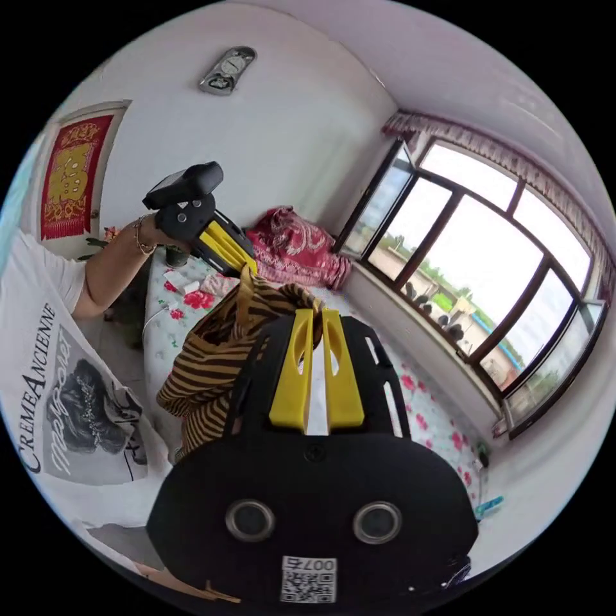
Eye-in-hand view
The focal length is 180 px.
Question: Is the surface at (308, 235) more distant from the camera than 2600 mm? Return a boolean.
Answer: false

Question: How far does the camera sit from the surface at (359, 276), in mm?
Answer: Approximately 1780 mm.

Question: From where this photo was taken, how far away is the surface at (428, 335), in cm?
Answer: It's roughly 133.8 cm from the lens.

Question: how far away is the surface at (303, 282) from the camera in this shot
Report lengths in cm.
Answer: About 158.4 cm from the camera.

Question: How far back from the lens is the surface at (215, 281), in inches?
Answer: About 37.4 in.

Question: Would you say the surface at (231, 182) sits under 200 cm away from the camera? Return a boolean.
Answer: true

